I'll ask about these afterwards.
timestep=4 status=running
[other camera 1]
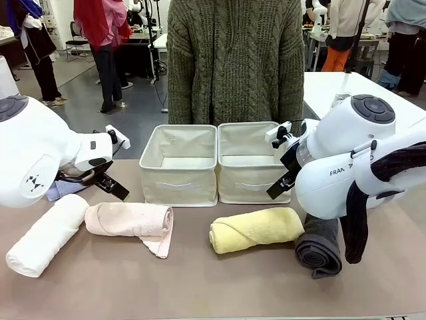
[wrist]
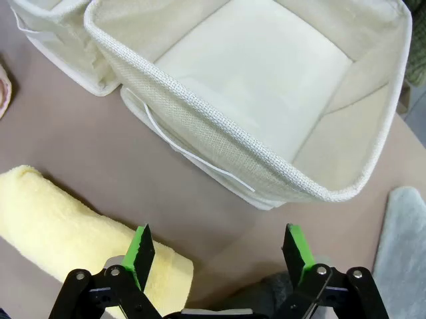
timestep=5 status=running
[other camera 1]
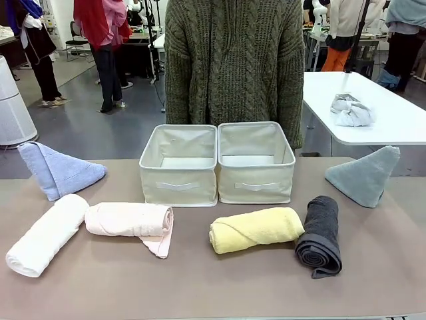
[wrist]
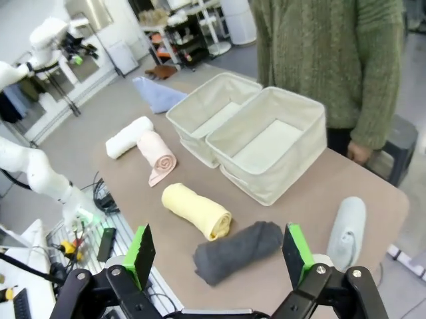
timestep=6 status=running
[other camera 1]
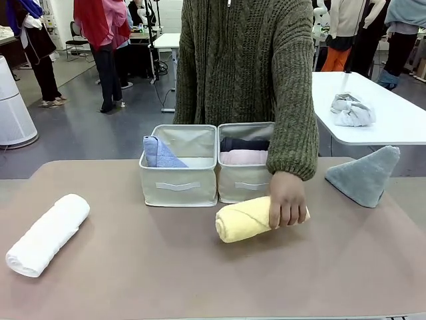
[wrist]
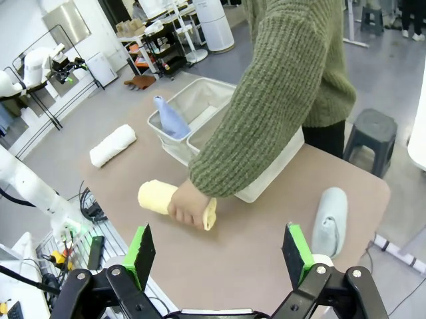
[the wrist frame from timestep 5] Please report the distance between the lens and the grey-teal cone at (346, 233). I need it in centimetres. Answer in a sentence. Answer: Measured from the camera, the grey-teal cone at (346, 233) is 33.4 centimeters away.
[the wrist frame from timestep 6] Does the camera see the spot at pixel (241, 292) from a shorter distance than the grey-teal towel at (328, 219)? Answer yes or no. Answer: no
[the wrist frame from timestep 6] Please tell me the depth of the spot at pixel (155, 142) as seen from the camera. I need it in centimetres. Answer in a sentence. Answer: Measured from the camera, the spot at pixel (155, 142) is 94.8 centimeters away.
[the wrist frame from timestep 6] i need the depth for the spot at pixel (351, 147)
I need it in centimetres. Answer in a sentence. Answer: The spot at pixel (351, 147) has a depth from the camera of 135.8 centimeters.
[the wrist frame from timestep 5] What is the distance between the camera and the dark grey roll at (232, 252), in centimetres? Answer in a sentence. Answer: The dark grey roll at (232, 252) lies at roughly 51.0 centimeters from the camera.
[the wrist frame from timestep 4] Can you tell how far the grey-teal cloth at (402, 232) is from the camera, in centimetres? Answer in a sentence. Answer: The depth at the grey-teal cloth at (402, 232) is 23.9 centimeters.
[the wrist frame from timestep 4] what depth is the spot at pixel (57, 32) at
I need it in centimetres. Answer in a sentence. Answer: In camera coordinates, the spot at pixel (57, 32) has a depth of 15.0 centimeters.
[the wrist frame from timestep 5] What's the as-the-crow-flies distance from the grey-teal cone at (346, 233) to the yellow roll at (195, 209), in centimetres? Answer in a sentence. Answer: A straight line from the grey-teal cone at (346, 233) to the yellow roll at (195, 209) would be 37.1 centimeters long.
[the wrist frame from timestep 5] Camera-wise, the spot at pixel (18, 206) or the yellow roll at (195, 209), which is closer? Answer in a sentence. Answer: Depth-wise, of the spot at pixel (18, 206) and the yellow roll at (195, 209), the nearer is the yellow roll at (195, 209).
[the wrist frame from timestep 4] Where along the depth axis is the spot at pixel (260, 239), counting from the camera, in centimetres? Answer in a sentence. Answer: The camera sees the spot at pixel (260, 239) at a depth of 25.1 centimeters.
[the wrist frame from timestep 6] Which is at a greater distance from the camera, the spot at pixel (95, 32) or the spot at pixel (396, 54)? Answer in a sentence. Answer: Comparing the spot at pixel (95, 32) with the spot at pixel (396, 54), the object at greater depth is the spot at pixel (95, 32).
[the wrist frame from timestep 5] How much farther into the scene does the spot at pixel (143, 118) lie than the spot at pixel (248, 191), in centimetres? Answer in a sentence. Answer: Subtracting the depth of the spot at pixel (248, 191) from that of the spot at pixel (143, 118) gives 32.3 centimeters.
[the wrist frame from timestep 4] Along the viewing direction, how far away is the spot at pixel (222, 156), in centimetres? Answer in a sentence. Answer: Seen from the camera, the spot at pixel (222, 156) lies at a depth of 16.4 centimeters.
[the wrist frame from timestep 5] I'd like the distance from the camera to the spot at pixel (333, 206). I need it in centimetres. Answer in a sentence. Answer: The spot at pixel (333, 206) sits 56.1 centimeters from the camera.
